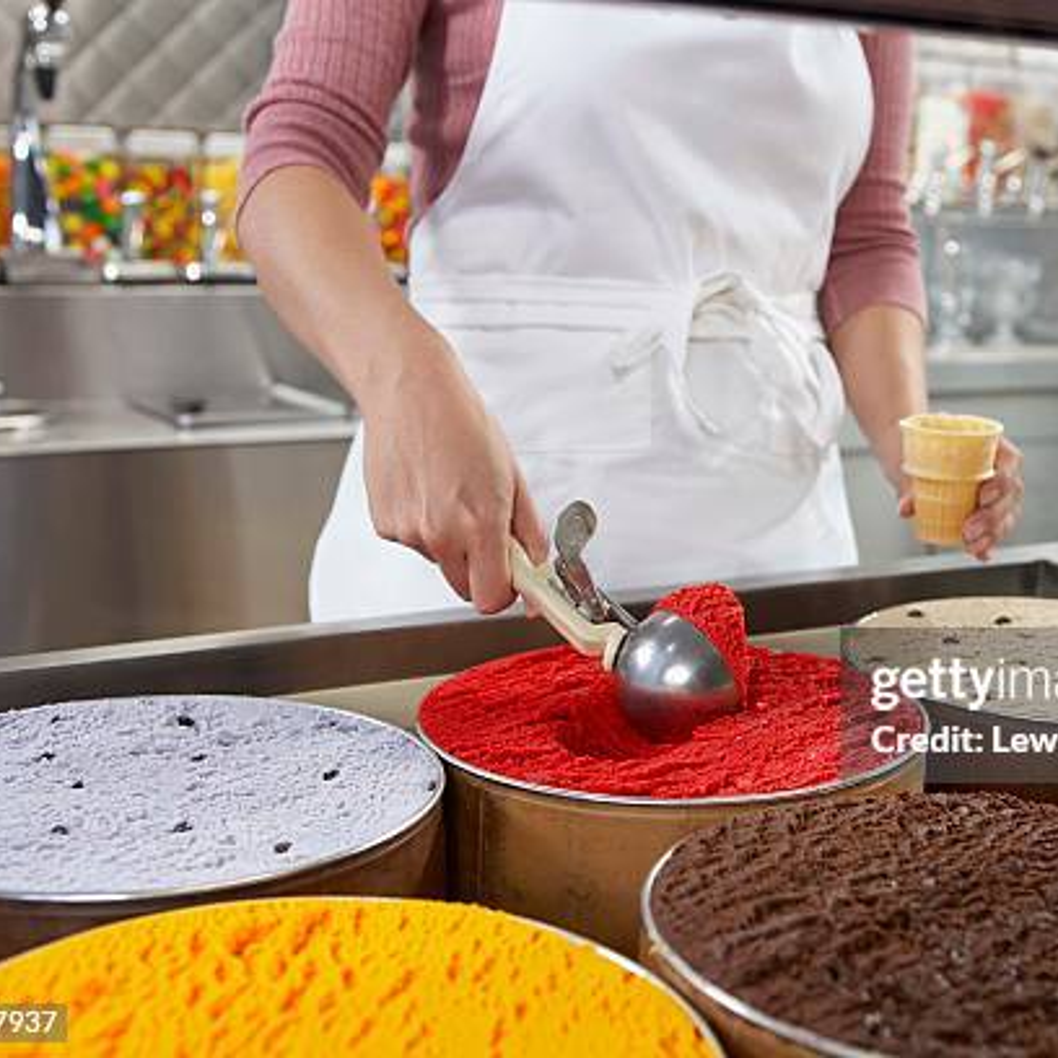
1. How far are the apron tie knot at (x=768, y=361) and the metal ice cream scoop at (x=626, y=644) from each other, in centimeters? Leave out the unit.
41.6
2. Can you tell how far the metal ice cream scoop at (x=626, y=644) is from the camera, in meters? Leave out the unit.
1.313
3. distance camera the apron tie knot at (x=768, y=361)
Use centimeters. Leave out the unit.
168.0
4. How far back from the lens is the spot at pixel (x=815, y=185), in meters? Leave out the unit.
1.718
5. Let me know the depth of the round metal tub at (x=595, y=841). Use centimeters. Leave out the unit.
121.7
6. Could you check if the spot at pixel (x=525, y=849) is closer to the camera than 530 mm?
no
